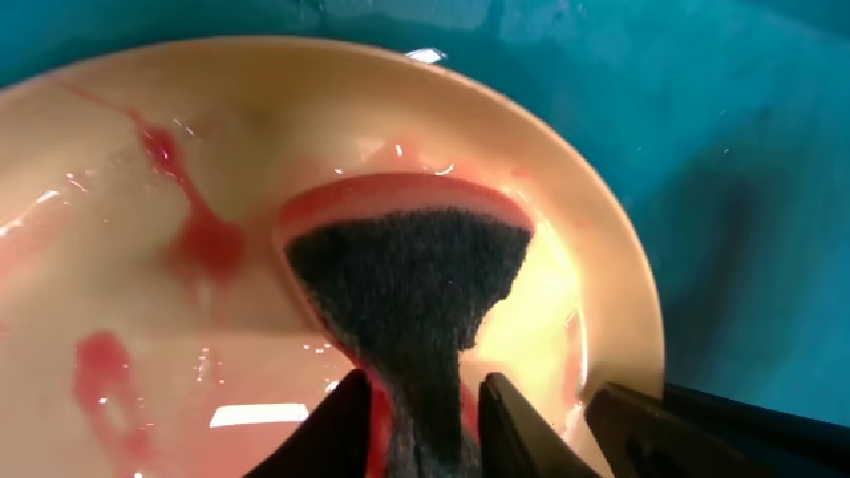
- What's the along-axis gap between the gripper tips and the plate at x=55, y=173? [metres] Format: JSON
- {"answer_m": 0.012}
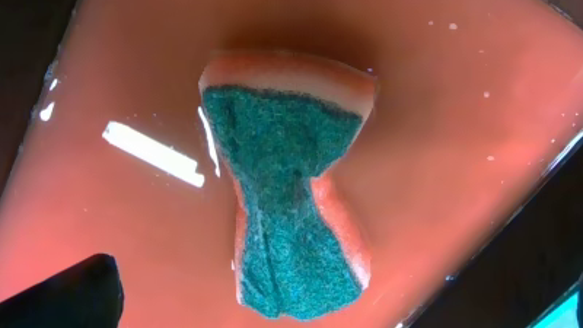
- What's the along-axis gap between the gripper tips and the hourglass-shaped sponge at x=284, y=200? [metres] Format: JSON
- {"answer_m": 0.054}
